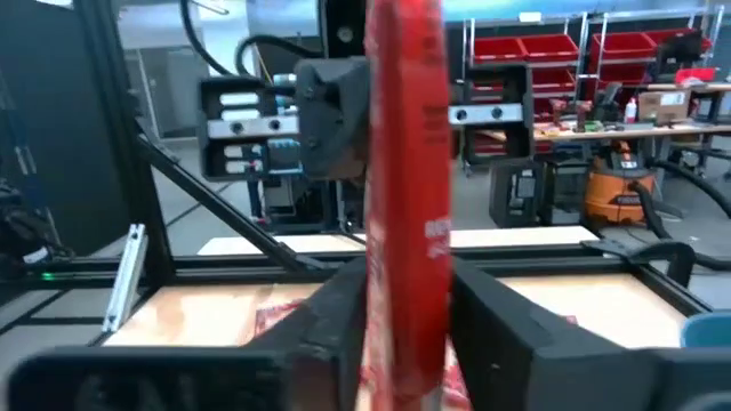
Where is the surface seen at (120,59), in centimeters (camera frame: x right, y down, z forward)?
(-31.5, -18.9, 46.7)

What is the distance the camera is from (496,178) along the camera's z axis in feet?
9.060

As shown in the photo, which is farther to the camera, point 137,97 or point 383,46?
point 137,97

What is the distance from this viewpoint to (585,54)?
11.537 ft

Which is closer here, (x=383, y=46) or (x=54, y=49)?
(x=383, y=46)

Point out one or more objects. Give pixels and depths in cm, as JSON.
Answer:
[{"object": "table", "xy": [229, 313], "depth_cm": 49.1}]

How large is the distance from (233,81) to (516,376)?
0.190 metres

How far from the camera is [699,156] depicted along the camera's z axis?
10.373 ft

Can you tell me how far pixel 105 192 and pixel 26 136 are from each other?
2.060 ft

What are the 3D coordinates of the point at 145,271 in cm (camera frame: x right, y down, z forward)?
(-33.0, 9.5, 54.6)

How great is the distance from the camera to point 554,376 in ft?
0.171

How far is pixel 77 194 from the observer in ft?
7.978

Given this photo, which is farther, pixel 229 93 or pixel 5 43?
pixel 5 43

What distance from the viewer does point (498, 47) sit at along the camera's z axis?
350.2 centimetres

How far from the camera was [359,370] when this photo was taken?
0.082 m

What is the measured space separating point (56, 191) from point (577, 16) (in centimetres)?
459.0

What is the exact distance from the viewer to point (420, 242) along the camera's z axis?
0.079 metres

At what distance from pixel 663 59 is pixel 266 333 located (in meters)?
4.482
